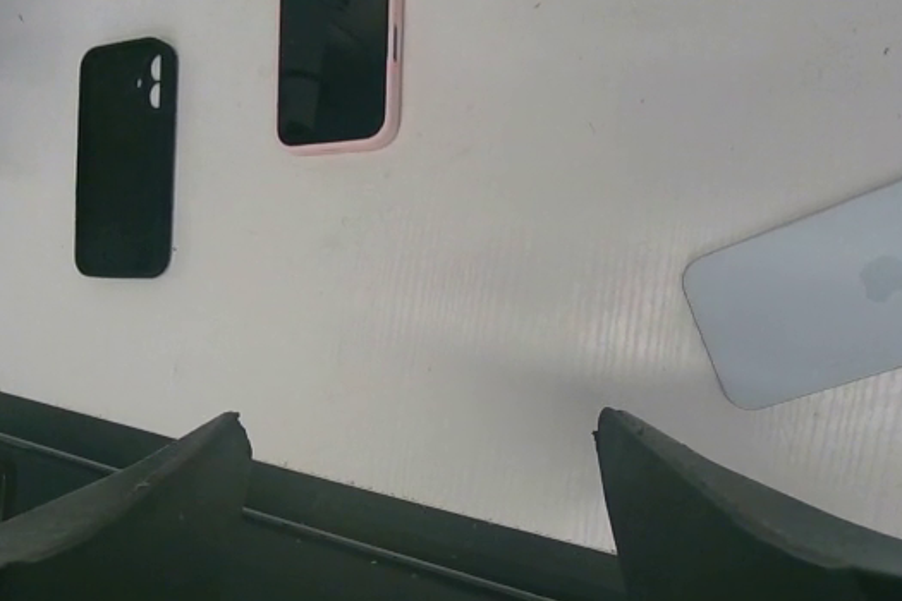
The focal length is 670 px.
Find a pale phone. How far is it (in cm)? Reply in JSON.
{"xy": [859, 291], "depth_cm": 27.1}
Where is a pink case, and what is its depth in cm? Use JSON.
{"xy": [389, 129], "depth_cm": 35.4}
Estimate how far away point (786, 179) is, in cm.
28.7
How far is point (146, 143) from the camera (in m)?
0.426
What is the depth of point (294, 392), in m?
0.386
